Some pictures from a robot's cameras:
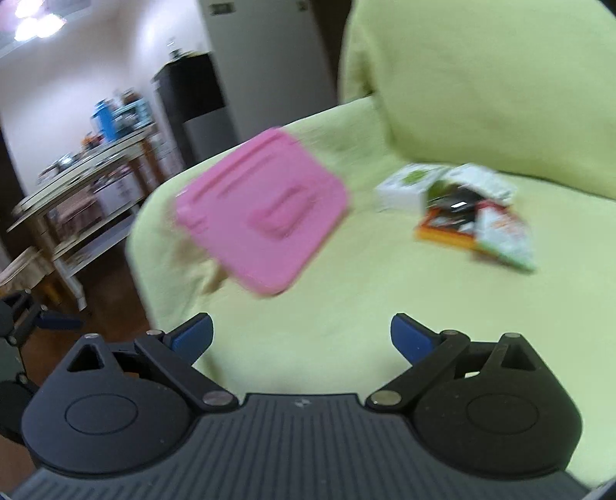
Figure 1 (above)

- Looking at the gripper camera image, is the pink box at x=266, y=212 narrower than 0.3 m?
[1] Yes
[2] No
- [1] Yes
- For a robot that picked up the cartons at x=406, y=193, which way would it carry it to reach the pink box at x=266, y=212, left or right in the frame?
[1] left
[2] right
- [1] left
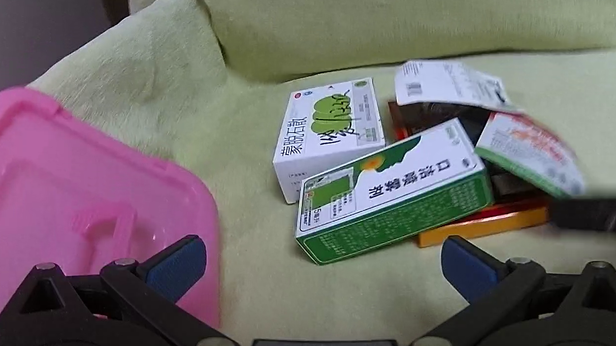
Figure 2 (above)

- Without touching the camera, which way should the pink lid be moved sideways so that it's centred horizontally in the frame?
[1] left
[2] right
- [2] right
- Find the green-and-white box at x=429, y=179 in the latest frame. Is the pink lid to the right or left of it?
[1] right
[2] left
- [2] left
